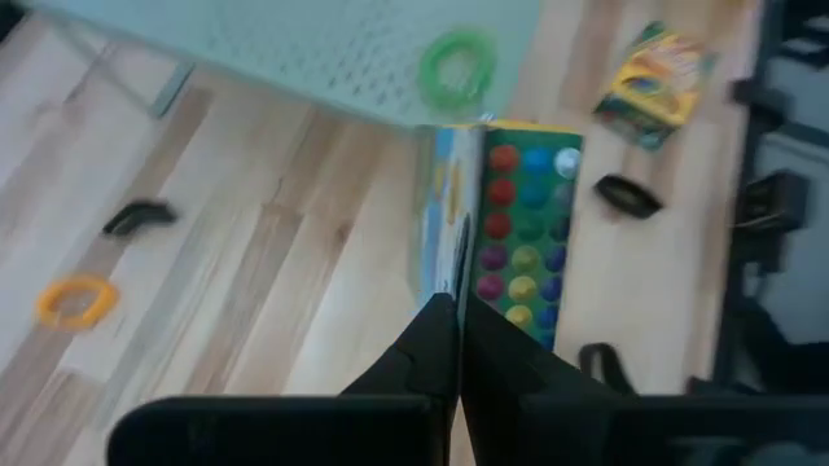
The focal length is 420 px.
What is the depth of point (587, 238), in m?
0.372
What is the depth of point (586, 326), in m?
0.349
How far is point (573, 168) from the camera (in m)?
0.105
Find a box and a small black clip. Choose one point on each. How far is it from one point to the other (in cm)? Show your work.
Box: at (649, 102), depth ≈ 38.4 cm
Small black clip: at (145, 212), depth ≈ 35.0 cm
Offset across the image ≈ 45.5 cm
Depth offset = 38.4 - 35.0 = 3.4 cm
Distance = sqrt(offset across the image^2 + depth offset^2) = sqrt(45.5^2 + 3.4^2) = 45.6 cm
